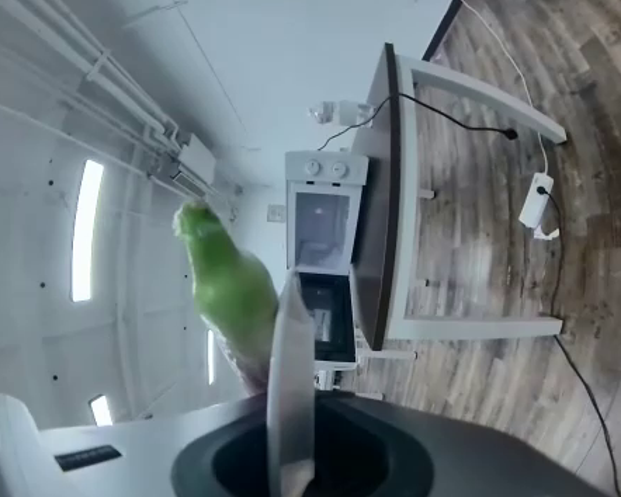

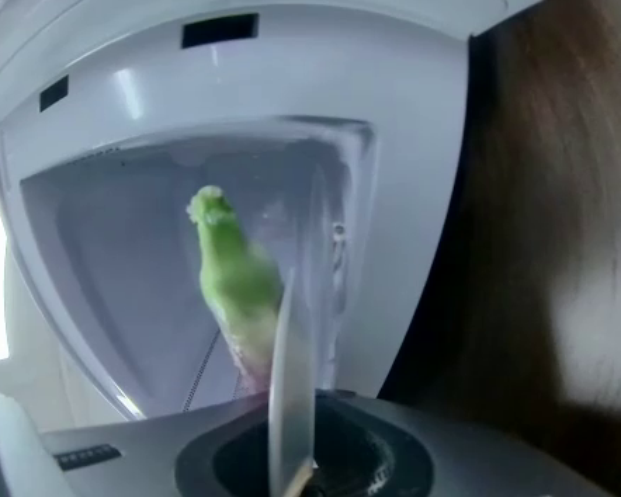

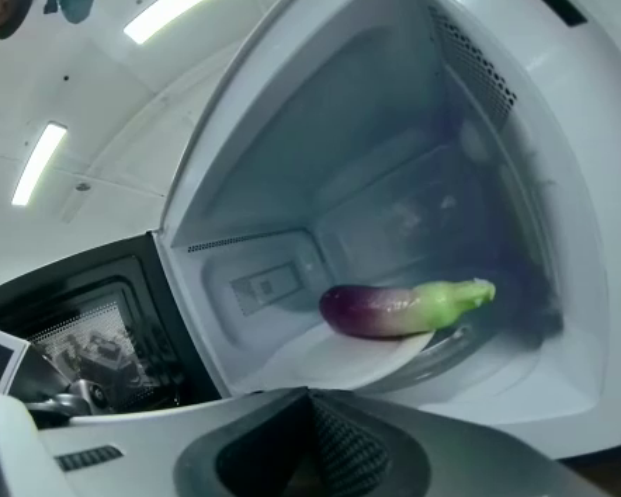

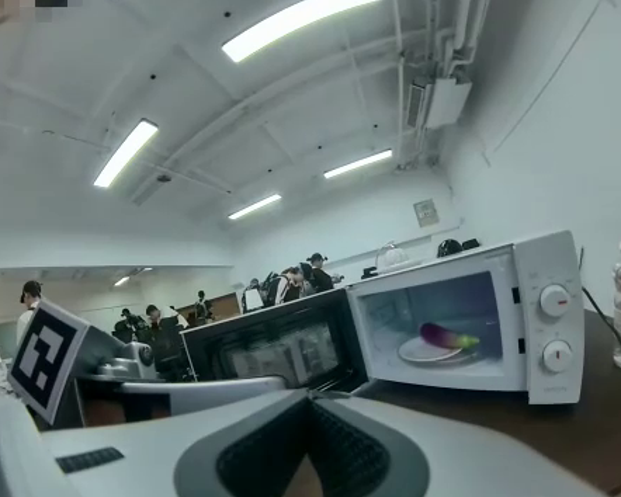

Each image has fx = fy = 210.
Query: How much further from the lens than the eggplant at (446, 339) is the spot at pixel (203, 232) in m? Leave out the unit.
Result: 4.57
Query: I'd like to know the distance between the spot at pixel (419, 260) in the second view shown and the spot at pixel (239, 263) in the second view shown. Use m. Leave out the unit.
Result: 0.08
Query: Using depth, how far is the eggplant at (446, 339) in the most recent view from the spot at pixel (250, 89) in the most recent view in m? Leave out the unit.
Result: 3.19
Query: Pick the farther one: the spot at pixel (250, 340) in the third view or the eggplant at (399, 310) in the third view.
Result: spot at pixel (250, 340) in the third view
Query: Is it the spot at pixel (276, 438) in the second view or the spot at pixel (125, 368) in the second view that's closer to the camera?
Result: spot at pixel (276, 438) in the second view
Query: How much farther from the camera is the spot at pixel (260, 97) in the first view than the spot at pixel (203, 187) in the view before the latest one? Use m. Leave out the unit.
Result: 2.21
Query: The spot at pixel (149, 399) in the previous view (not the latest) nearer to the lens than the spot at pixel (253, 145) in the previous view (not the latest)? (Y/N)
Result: N
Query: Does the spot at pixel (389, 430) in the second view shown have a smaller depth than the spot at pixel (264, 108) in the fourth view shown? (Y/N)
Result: Y
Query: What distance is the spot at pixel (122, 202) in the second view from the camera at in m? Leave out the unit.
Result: 0.15
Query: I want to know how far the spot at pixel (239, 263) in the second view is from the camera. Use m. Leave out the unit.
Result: 0.09
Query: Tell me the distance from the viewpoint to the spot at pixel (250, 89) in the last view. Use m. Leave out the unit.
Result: 2.40
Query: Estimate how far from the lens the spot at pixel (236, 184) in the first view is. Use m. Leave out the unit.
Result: 5.19
